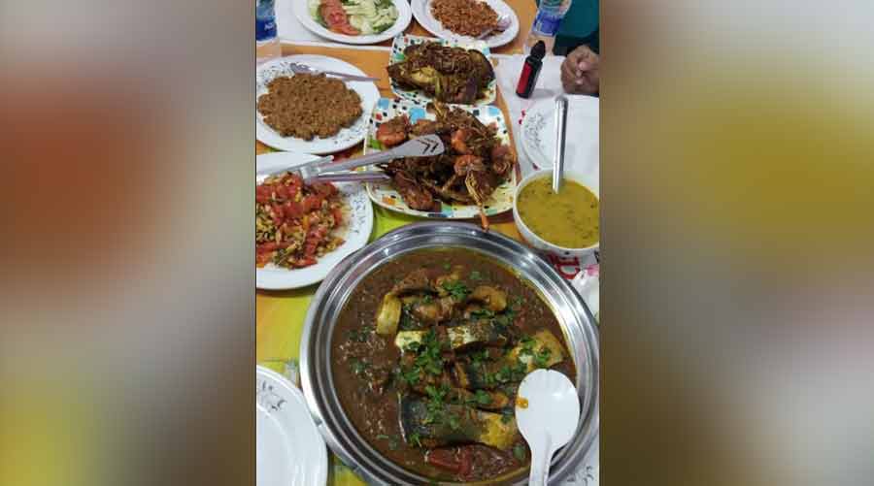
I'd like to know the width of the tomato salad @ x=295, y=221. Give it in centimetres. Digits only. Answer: 14.3
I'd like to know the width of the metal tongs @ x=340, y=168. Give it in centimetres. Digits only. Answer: 3.5
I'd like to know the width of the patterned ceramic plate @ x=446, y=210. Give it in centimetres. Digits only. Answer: 23.9
